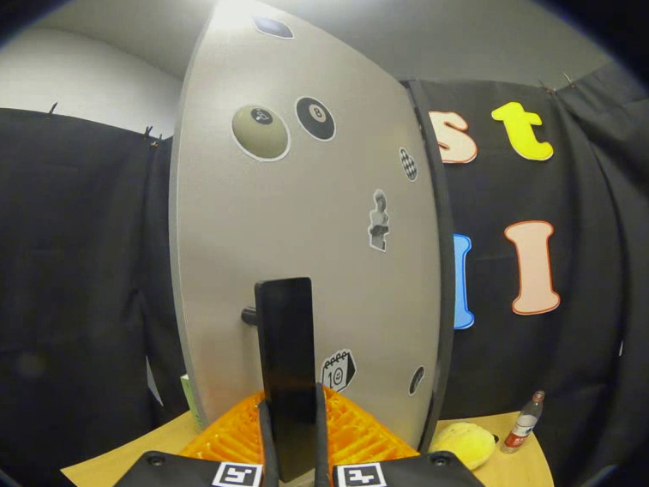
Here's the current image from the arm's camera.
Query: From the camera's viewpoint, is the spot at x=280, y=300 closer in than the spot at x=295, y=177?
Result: yes
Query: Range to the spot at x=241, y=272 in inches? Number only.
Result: 5.6
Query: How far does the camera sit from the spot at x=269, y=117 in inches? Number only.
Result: 6.6
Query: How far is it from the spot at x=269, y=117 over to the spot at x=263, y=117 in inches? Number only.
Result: 0.2
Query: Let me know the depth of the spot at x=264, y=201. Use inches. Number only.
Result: 6.2
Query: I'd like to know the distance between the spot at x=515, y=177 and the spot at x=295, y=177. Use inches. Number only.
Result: 26.4
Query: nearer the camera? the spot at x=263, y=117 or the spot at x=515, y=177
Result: spot at x=263, y=117
